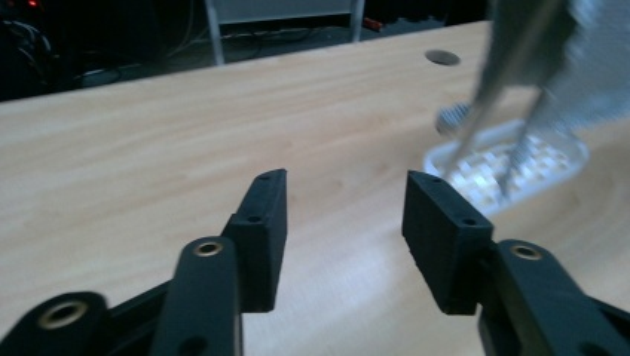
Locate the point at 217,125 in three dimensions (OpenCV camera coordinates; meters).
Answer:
(-0.098, -0.053, 0.324)

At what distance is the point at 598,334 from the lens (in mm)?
46

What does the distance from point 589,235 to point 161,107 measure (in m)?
0.41

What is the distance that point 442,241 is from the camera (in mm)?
78

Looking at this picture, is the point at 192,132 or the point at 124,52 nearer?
the point at 192,132

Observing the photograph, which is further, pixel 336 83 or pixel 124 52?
pixel 124 52

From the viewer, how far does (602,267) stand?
0.755 feet

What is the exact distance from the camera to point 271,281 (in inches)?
3.04

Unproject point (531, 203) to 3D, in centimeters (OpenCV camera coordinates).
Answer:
(18.1, 2.2, 26.9)

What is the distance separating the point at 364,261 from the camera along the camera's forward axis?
22.4cm

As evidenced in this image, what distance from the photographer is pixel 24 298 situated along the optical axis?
0.20 metres

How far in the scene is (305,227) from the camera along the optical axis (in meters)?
0.24

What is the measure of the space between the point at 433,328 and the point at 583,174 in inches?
8.89

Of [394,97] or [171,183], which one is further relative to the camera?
[394,97]

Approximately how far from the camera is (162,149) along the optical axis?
0.29m

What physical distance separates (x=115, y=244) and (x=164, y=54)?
137.0 centimetres

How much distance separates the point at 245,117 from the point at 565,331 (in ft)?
1.04
